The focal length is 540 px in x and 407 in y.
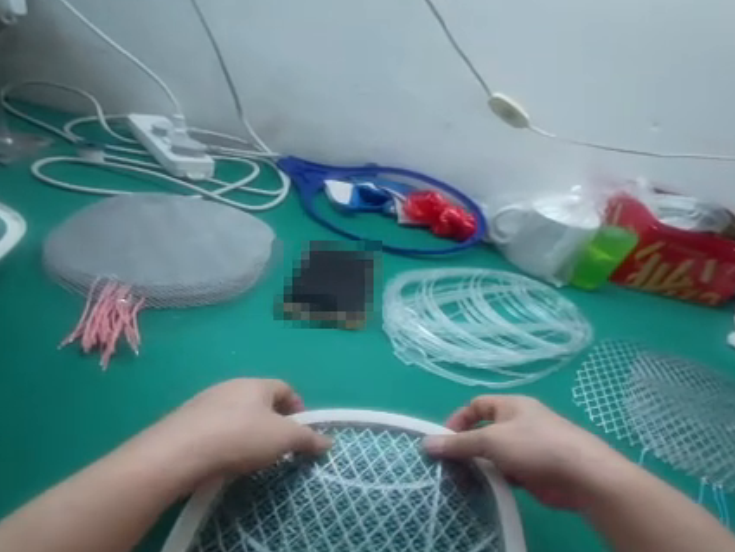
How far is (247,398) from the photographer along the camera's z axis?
0.902 feet

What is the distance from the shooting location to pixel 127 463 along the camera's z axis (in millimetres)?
219

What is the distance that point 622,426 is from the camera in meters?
0.438

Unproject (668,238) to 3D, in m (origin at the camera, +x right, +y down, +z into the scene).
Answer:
(0.377, -0.062, 0.650)

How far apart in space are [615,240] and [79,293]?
55.7cm

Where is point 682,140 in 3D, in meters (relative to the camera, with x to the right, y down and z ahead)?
(0.397, -0.226, 0.664)

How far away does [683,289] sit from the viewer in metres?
0.712

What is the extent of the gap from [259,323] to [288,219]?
0.220 m

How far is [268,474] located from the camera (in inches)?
11.95

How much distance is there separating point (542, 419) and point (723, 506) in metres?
0.243

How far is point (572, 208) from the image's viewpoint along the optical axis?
2.065ft

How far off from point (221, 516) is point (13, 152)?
571 mm

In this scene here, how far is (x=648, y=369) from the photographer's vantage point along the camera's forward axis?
20.71 inches

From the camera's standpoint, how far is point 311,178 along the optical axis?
74.2 cm

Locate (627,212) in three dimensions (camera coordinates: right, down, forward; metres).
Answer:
(0.363, -0.116, 0.733)

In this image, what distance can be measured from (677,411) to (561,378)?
0.116 m

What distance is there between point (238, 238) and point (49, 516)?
1.255 feet

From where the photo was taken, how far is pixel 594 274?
25.74 inches
